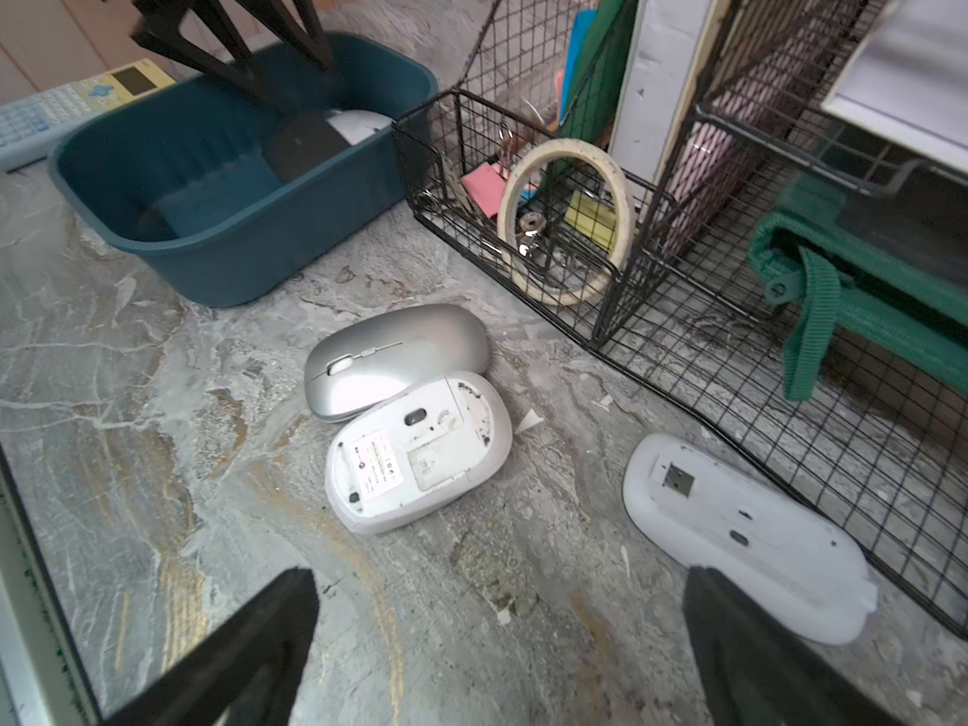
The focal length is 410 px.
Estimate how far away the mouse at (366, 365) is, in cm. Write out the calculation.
Physical size ≈ 11.2 cm
Edge pixels: (304, 387), (482, 325)
Size in the image = sqrt((482 - 304)^2 + (387 - 325)^2) = 188 px
Distance = focal length * physical size / size in the image = 410 * 11.2 / 188 = 24.4 cm
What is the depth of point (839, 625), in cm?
17.2
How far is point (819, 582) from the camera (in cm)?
17.9
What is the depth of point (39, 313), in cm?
28.4
